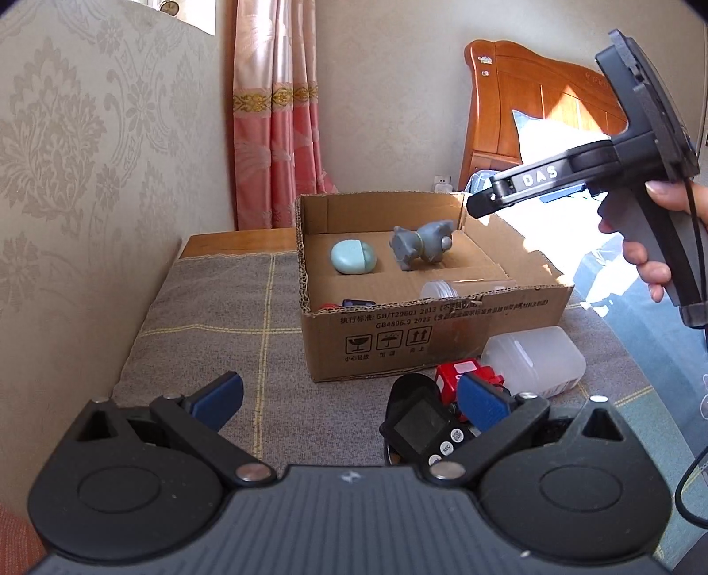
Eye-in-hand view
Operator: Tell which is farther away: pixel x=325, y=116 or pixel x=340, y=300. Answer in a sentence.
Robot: My answer is pixel x=325, y=116.
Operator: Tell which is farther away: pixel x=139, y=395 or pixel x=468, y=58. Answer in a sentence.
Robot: My answer is pixel x=468, y=58.
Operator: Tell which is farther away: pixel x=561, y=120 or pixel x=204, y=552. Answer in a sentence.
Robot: My answer is pixel x=561, y=120.
